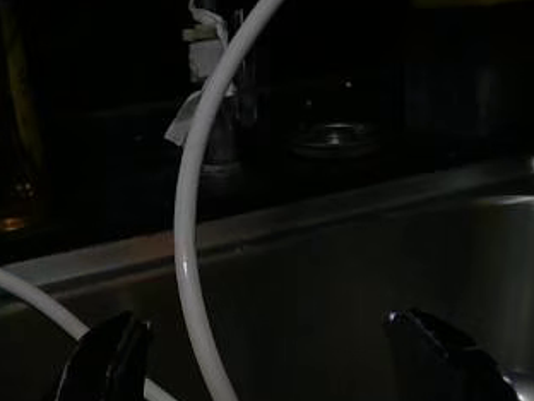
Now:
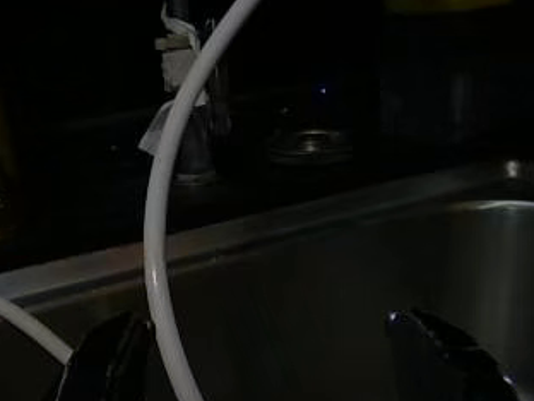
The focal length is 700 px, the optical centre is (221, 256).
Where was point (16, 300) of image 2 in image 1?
[43, 287]
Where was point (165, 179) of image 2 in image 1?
[195, 166]
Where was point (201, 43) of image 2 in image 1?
[229, 34]
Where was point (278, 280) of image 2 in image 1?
[302, 271]
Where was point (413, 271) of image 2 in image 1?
[437, 265]
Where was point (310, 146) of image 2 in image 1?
[335, 139]
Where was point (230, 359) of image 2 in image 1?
[253, 349]
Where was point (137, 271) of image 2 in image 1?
[164, 260]
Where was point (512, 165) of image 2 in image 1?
out of view
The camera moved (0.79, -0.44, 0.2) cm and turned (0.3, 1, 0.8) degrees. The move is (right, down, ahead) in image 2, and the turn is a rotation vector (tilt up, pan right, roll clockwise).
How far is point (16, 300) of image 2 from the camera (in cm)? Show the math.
In image 1: (43, 287)
Lens distortion: small
Without the rotation = (43, 287) rotated by (-0.3, -1, -0.8) degrees = (30, 293)
Parallax in x = 30 − 16 = 14 px
Pixels from centre = 30 − 221 = -191 px
Depth = (focal length × move right − pixels from centre × move ahead) / parallax = (700 × 0.79 − (-191) × 0.2) / 14 = (553 − (-38.2)) / 14 = 591.2 / 14 = 42.2 cm
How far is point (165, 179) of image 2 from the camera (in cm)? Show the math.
In image 1: (195, 166)
Lens distortion: small
Without the rotation = (195, 166) rotated by (-0.3, -1, -0.8) degrees = (182, 170)
Parallax in x = 182 − 165 = 17 px
Pixels from centre = 182 − 221 = -39 px
Depth = (focal length × move right − pixels from centre × move ahead) / parallax = (700 × 0.79 − (-39) × 0.2) / 17 = (553 − (-7.8)) / 17 = 560.8 / 17 = 33.0 cm
